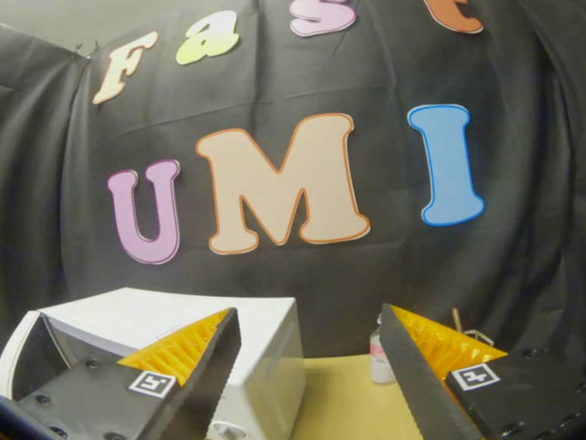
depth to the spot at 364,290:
57.0 centimeters
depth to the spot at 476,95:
48.4 centimeters
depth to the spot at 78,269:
77.2 centimeters
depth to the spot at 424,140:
52.5 centimeters
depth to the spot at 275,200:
59.0 centimeters
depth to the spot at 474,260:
51.7 centimeters
